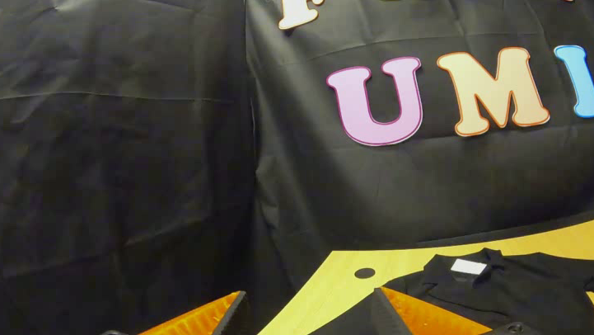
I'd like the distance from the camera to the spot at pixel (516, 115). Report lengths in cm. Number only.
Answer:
56.5
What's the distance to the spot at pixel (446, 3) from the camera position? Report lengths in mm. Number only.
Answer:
611
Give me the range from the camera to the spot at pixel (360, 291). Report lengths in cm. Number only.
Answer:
48.7
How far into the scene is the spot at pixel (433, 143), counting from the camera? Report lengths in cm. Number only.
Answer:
70.0
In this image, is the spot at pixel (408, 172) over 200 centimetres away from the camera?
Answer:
No
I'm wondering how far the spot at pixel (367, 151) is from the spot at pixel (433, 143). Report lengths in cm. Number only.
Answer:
21.4
